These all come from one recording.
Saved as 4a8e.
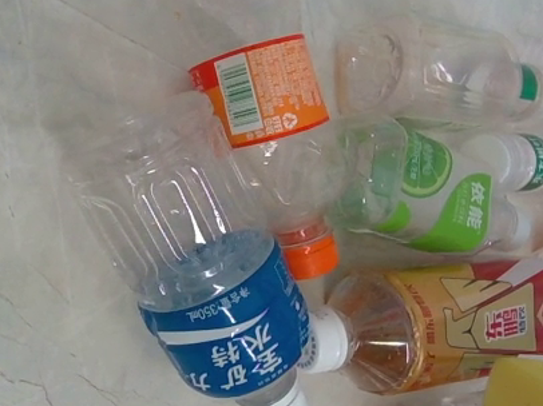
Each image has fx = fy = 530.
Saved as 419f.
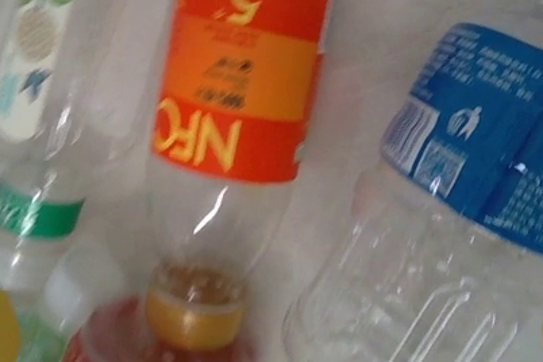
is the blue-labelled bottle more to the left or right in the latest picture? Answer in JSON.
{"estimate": "right"}
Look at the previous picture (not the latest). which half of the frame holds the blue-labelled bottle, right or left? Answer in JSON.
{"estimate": "left"}
